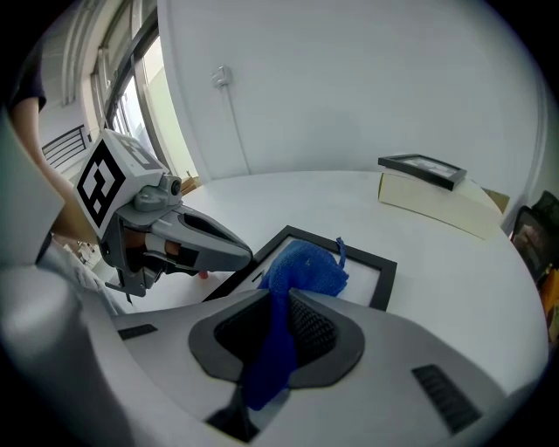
How far into the scene is the fuzzy blue cloth located at (x=301, y=266), counting from the camera? (in centimetres)
11.7 cm

How far is the fuzzy blue cloth located at (x=301, y=266) from the point at (x=189, y=266)? (in centimetres)
10.6 cm

please estimate depth for the point at (x=371, y=115)
(in centimetres)
34.4 cm

How far from the camera would you say the point at (x=189, y=266) is? (in centimetres)
10.7 cm

